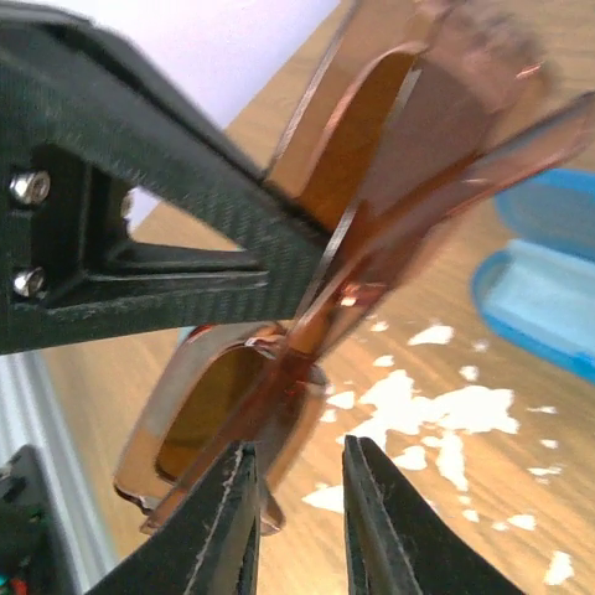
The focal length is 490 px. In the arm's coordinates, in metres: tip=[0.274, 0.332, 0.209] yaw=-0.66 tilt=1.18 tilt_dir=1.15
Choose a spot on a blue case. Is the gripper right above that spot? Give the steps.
Blue case: pixel (589, 291)
Where the gripper would land: (503, 583)
Offset right in the picture ≈ 0.084 m
Offset up in the picture ≈ 0.138 m
Picture right, in the arm's axes = (cos(yaw), sin(yaw)) = (cos(-0.66), sin(-0.66)) = (0.790, -0.613)
Picture up, in the arm's axes = (-sin(yaw), cos(yaw)) = (0.613, 0.790)
Move = offset right × picture right + offset up × picture up = 0.084 × (0.790, -0.613) + 0.138 × (0.613, 0.790) = (0.151, 0.058) m
New position = tip + move = (0.274, 0.332) + (0.151, 0.058) = (0.425, 0.390) m
Distance to move = √(0.151² + 0.058²) = 0.162 m
Lined up (within 0.02 m)? 0.162 ≥ 0.02, so no
